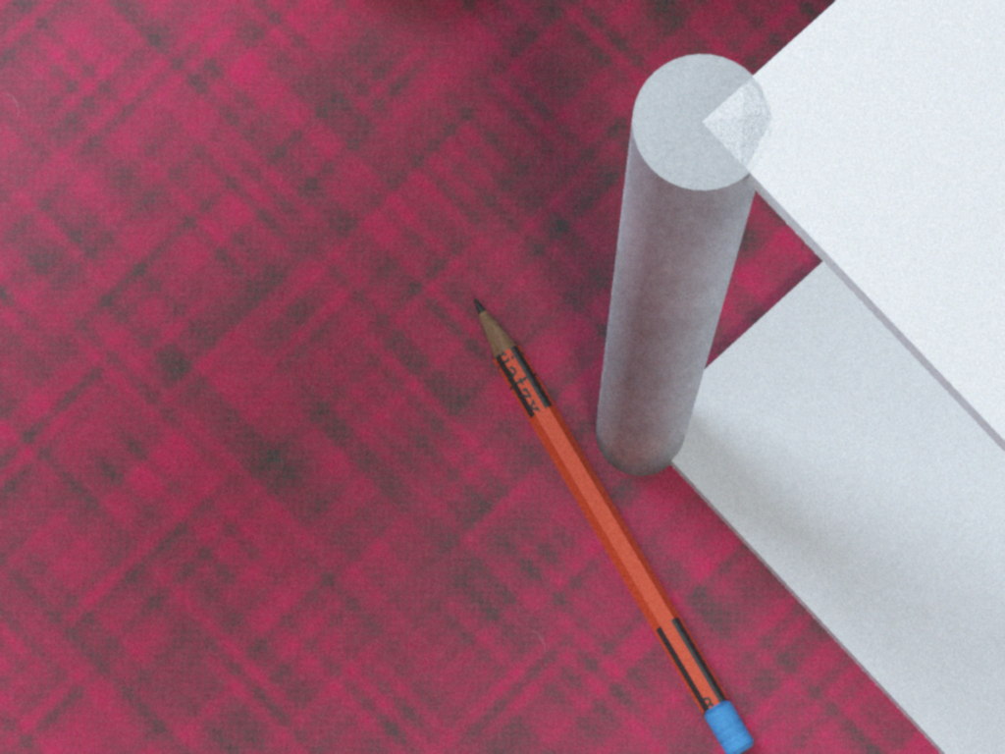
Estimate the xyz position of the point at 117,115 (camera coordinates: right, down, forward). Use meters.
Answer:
(-0.095, -0.064, 0.903)

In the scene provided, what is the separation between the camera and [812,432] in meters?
0.88

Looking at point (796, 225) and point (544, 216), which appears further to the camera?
point (544, 216)

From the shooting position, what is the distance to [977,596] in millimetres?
876

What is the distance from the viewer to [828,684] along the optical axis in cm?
87.9

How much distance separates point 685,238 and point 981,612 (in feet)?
0.97

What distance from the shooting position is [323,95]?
0.90 m

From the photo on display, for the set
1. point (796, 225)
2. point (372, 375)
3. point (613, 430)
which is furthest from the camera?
point (372, 375)

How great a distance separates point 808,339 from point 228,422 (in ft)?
0.47

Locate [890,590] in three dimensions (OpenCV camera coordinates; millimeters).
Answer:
(93, 51, 876)

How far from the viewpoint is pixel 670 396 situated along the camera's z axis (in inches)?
30.27

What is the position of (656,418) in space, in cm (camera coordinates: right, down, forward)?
(3.3, 0.9, 79.7)

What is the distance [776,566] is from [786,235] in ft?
0.27

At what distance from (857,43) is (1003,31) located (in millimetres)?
23

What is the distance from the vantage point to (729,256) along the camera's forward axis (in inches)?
25.08

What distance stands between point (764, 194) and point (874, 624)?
31.9 centimetres

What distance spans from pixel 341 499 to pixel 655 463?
7.8cm

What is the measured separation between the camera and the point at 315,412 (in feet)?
2.92

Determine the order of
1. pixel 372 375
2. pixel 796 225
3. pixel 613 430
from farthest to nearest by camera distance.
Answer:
pixel 372 375, pixel 613 430, pixel 796 225

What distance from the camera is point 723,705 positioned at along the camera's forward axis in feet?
2.86

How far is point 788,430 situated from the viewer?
882 mm

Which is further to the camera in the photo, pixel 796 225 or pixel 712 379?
pixel 712 379

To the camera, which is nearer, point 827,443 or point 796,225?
point 796,225
